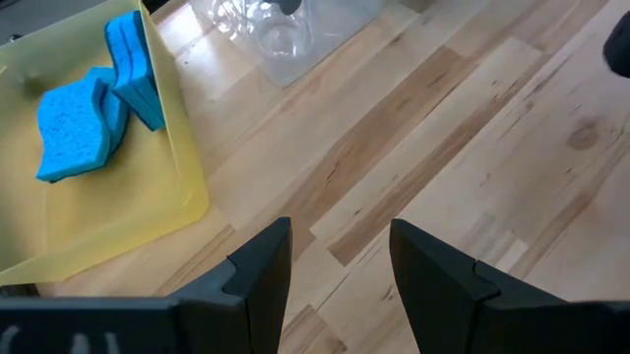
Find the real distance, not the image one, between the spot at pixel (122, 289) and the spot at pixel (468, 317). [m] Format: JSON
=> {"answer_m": 0.305}
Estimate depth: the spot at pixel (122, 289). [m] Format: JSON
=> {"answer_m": 0.280}
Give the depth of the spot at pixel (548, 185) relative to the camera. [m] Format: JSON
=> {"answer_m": 0.257}
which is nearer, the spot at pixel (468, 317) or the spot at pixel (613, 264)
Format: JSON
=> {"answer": "spot at pixel (468, 317)"}
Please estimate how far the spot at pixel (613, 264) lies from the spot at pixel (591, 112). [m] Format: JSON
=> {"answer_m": 0.130}
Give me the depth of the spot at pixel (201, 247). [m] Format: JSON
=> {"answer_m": 0.284}
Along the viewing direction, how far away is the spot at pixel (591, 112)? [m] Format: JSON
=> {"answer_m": 0.275}
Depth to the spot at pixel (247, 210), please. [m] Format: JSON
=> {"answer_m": 0.290}
